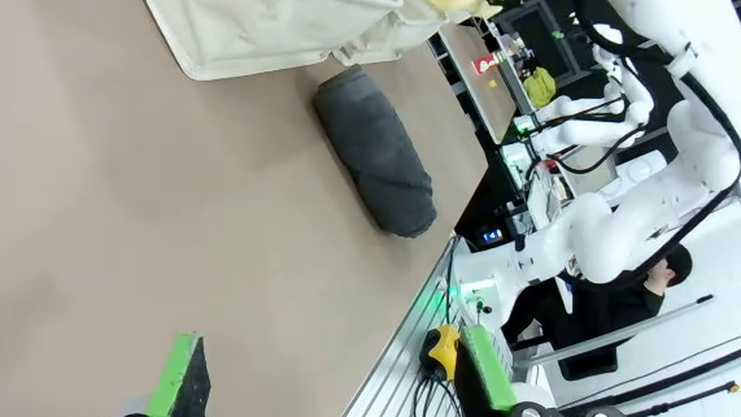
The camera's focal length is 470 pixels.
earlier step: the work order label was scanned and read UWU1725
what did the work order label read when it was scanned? the work order label read UWU1725.
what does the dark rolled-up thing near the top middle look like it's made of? it looks like it's made of soft fabric.
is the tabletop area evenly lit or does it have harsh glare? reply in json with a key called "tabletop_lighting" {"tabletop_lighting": "evenly lit"}
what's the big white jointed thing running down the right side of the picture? it's a robot arm with black cables running along it.
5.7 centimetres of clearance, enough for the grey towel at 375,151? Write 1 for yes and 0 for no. 0
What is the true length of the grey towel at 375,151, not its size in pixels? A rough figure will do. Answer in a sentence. That's around 20 centimetres.
